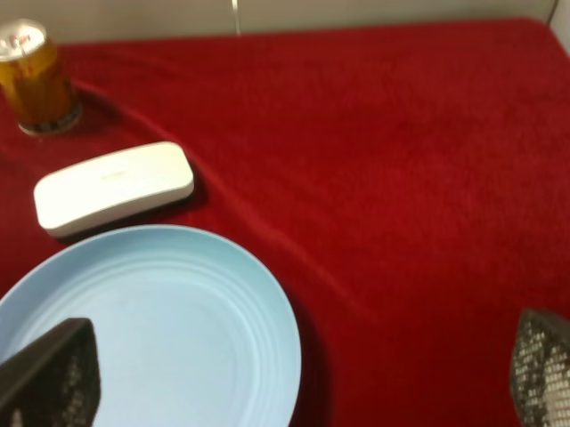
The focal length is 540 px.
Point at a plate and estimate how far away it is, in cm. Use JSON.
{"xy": [160, 329], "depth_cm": 39.9}
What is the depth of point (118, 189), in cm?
44.9
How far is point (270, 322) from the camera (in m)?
0.39
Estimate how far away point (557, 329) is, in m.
0.10
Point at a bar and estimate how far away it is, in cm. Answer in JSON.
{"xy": [113, 189], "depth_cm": 45.0}
